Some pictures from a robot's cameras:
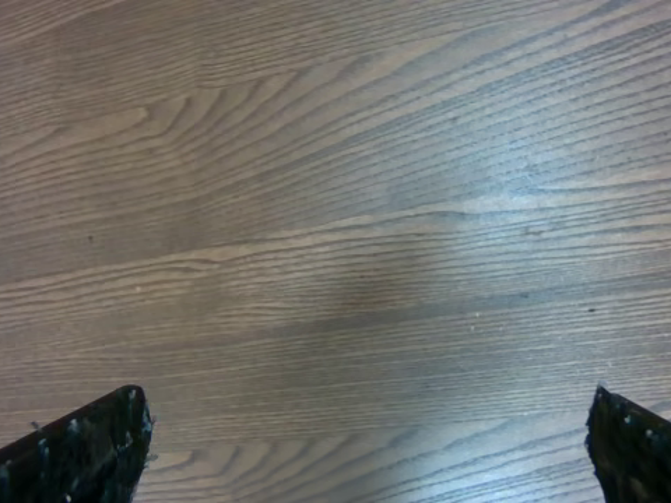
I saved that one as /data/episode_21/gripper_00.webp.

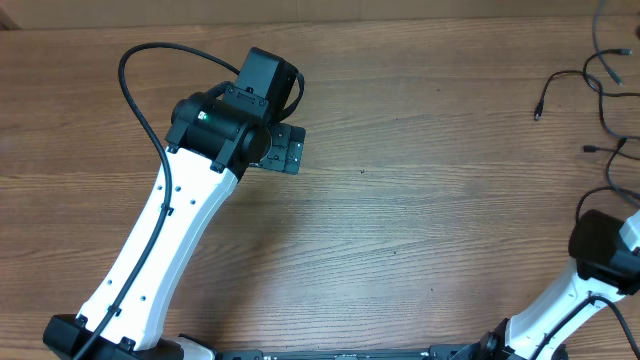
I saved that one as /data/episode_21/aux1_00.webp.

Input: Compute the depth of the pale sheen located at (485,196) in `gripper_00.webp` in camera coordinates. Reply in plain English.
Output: Approximately 12.7 inches.
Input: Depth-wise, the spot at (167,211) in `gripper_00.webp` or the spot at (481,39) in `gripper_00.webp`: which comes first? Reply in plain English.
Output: The spot at (481,39) in `gripper_00.webp` sits closer.
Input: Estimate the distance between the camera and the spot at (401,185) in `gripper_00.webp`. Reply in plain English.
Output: The camera is 13.2 inches from the spot at (401,185) in `gripper_00.webp`.
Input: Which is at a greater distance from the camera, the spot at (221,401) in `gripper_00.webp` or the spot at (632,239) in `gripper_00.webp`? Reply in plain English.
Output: The spot at (221,401) in `gripper_00.webp` is the farther one.
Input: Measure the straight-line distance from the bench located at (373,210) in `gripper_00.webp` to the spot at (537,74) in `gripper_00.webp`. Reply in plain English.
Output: I get 6.0 inches.
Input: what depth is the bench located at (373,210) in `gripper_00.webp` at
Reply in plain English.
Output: Around 13.4 inches.
